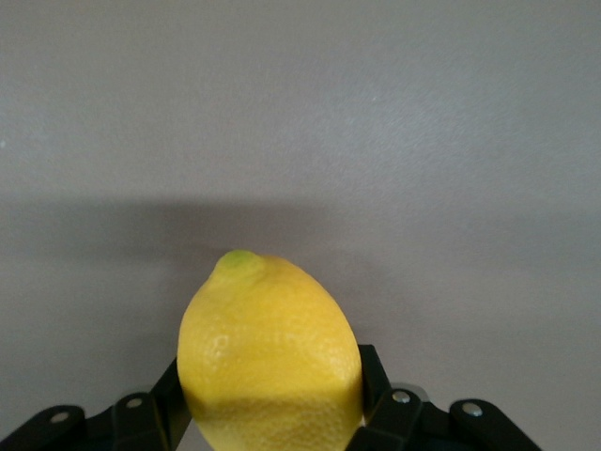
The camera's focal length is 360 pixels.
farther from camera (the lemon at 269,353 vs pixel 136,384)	Pixel 136,384.
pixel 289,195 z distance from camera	17.6cm.
